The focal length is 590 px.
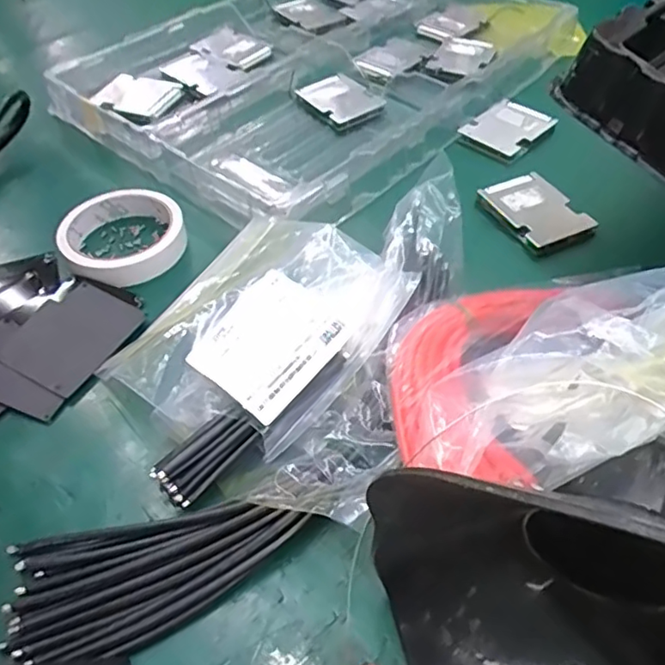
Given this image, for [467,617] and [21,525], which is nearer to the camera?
[467,617]

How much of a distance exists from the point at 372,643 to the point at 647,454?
15.0 centimetres

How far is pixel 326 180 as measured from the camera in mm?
464

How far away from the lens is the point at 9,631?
27.4 cm

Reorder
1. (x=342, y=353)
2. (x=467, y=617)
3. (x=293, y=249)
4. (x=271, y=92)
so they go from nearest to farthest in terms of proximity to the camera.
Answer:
(x=467, y=617) < (x=342, y=353) < (x=293, y=249) < (x=271, y=92)

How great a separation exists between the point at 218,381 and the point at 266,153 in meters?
0.282

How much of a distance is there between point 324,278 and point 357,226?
0.449 ft

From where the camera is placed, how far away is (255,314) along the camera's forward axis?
35.2cm

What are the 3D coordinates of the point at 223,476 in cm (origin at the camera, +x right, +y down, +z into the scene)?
(-6.0, 7.9, 32.2)

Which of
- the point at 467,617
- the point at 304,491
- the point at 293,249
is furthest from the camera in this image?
the point at 293,249

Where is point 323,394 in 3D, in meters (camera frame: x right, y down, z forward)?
(-0.005, 0.035, 0.331)

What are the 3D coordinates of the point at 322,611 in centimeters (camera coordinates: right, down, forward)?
(-0.5, 13.5, 28.4)

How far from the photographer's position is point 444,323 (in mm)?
353

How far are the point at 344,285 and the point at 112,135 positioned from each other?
0.334 m

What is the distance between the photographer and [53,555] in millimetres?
297

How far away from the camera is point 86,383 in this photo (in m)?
0.374

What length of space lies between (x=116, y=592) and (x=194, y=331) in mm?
147

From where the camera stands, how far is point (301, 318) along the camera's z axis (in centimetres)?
34.4

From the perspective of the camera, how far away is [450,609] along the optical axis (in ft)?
0.901

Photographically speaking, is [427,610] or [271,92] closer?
[427,610]

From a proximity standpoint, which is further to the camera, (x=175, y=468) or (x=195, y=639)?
(x=175, y=468)

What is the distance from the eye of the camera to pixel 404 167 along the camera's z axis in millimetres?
510

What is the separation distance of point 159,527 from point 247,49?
536 mm
